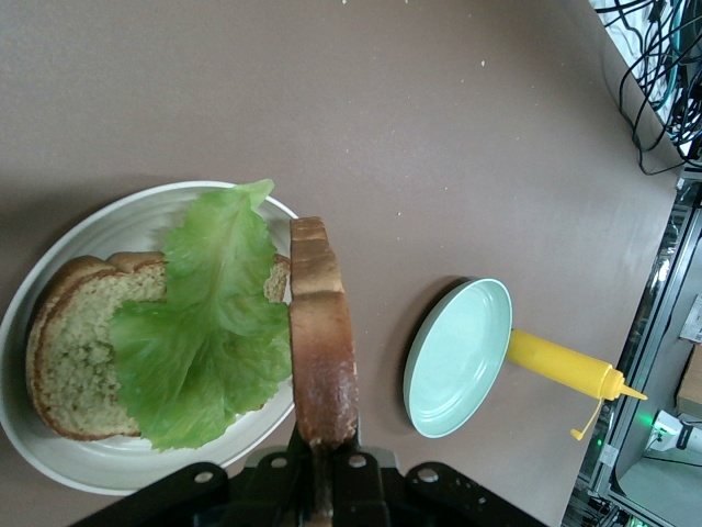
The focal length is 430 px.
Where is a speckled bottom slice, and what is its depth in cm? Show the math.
Location: (71, 346)
Endpoints: (73, 439), (106, 260)
Span in pixels = √((106 - 73)² + (439 - 260)²) = 182 px
Real span ≈ 9.8 cm
Depth = focal length × real span / span in pixels = 430 × 9.8 / 182 = 23.2 cm
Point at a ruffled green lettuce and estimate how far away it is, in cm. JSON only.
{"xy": [207, 320], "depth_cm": 24.6}
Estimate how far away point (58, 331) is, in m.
0.207
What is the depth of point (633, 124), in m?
0.763
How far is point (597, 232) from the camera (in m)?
0.790
